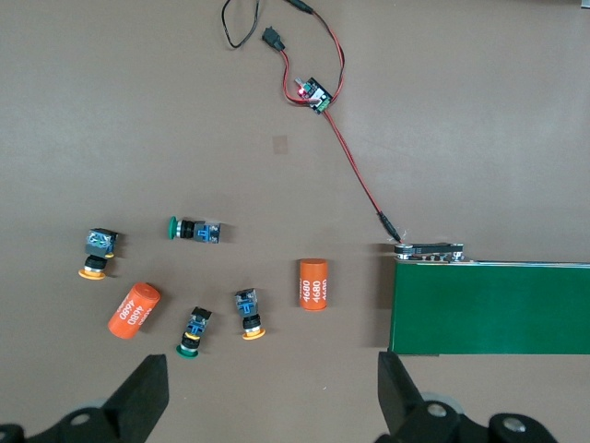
The camera sees pixel column 75, row 326 at a depth of 60.7 cm.
Between pixel column 442, row 417 and pixel column 508, row 153, the nearer to the camera turns out to be pixel column 442, row 417.
In this image, the depth of pixel column 123, row 31 is roughly 54.7 cm.
Pixel column 367, row 344 lies at roughly 64.1 cm from the camera.
